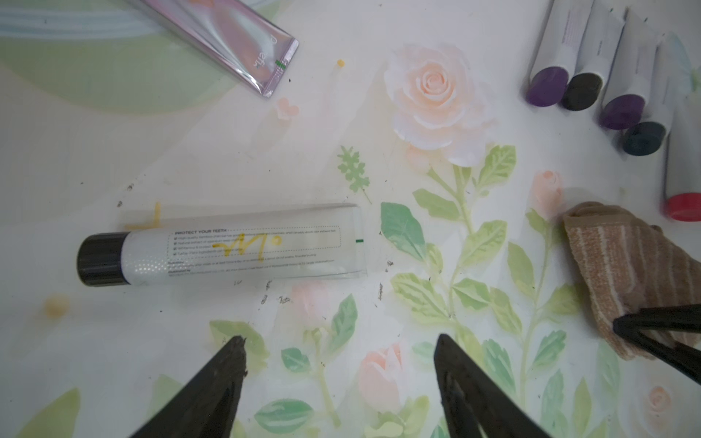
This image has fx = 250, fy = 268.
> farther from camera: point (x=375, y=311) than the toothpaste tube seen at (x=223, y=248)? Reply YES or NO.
YES
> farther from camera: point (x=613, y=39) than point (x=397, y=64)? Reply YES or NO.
YES
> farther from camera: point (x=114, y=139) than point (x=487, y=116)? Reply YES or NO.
NO
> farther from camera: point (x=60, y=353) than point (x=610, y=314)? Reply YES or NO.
NO
